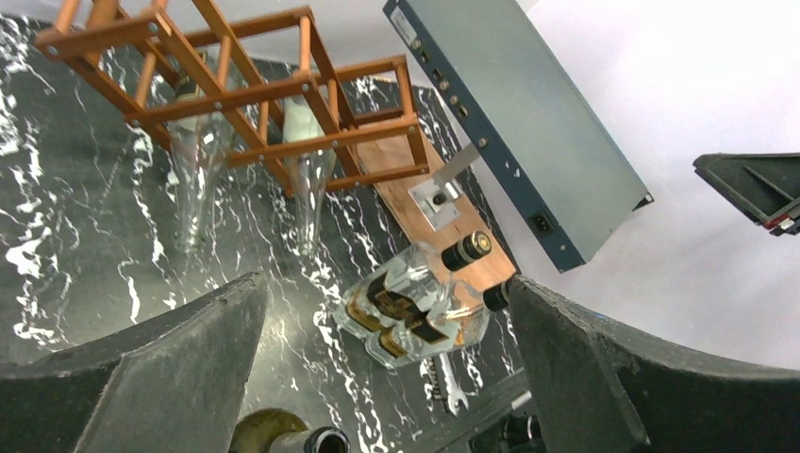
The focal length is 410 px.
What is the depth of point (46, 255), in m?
0.44
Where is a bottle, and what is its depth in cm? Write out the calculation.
Location: (409, 283)
Edges: (396, 256), (430, 307)
Apparent size = √((430 - 396)² + (307 - 256)²) = 61 px
Physical size ≈ 7.7 cm
Depth = focal length × physical size / apparent size = 410 × 7.7 / 61 = 51.8 cm
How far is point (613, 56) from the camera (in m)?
0.79
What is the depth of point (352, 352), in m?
0.61
